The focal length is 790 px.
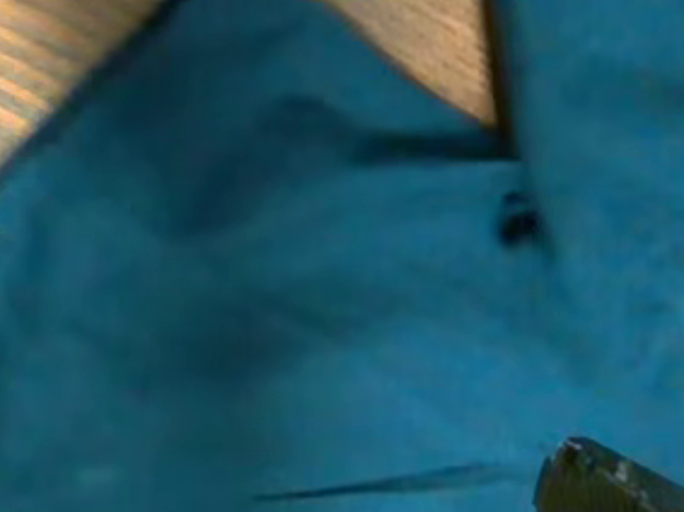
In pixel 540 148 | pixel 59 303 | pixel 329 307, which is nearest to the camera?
pixel 59 303

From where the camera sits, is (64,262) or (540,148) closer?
(64,262)

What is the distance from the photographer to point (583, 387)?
0.40 metres

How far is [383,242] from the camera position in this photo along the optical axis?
1.187 feet

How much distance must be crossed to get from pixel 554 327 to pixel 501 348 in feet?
0.10

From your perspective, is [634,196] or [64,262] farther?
[634,196]

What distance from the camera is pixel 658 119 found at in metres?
0.42

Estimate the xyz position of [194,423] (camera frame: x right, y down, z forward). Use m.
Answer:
(-0.063, 0.071, 0.330)

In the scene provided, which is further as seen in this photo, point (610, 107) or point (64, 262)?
point (610, 107)

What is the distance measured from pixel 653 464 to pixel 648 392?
3.5 cm

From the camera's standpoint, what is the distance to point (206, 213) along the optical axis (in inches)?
12.99

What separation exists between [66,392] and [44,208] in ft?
0.25

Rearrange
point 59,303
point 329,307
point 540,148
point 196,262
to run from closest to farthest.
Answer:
point 59,303, point 196,262, point 329,307, point 540,148

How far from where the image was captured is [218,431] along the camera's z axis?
1.097ft

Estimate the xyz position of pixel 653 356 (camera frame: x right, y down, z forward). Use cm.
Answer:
(14.5, 4.7, 41.8)

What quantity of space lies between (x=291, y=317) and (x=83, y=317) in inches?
3.53

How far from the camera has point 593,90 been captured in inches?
15.89

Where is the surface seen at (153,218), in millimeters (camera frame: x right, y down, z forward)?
(-79, -15, 321)

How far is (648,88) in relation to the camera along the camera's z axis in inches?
16.39

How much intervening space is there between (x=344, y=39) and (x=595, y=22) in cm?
13.0

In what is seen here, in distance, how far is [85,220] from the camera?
31.0 centimetres

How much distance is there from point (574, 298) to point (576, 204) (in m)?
0.04

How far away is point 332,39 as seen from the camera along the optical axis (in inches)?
13.84
